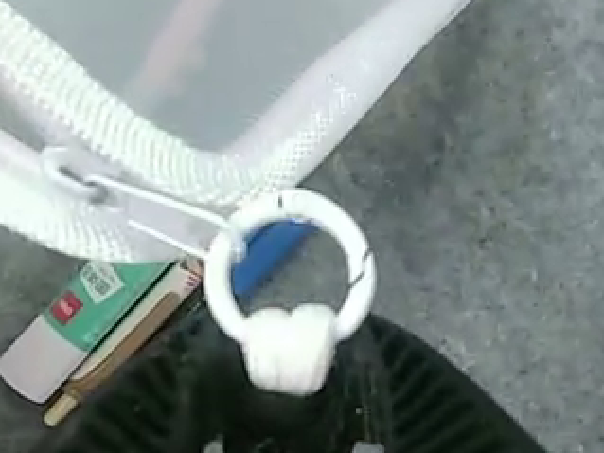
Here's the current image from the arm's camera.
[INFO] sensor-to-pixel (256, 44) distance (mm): 293
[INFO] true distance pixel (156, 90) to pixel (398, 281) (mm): 104
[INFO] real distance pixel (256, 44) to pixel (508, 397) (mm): 149
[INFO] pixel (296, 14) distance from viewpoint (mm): 294
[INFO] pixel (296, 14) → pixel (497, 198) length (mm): 94
